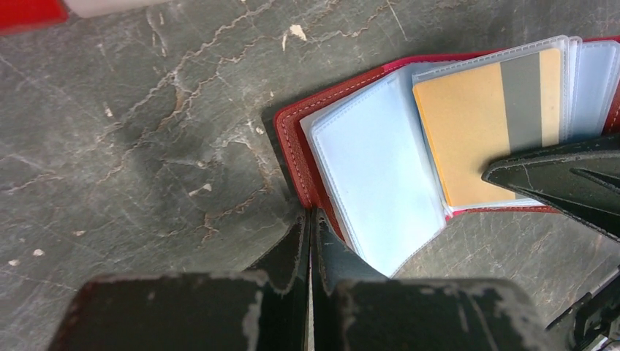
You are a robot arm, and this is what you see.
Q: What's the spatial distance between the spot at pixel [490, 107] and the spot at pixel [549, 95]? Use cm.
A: around 2.3 centimetres
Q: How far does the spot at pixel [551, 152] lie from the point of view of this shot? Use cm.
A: around 14.1 centimetres
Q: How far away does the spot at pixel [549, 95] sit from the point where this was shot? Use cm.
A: around 13.3 centimetres
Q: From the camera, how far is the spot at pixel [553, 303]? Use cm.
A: around 30.7 centimetres
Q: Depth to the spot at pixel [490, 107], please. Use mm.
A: around 146 millimetres
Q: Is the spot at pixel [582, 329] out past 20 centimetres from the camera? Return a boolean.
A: true
